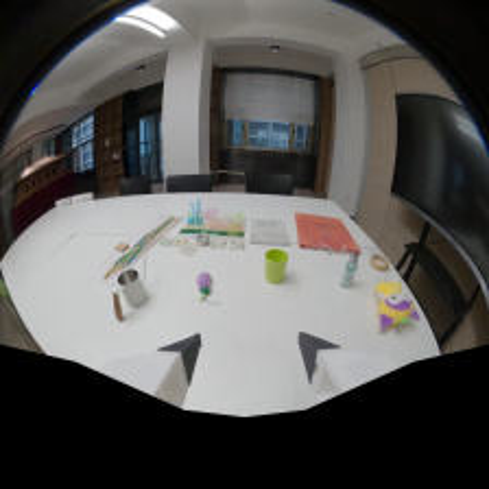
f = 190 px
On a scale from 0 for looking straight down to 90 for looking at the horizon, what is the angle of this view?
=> 59°
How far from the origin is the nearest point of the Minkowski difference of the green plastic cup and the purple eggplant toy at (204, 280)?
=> 6 inches
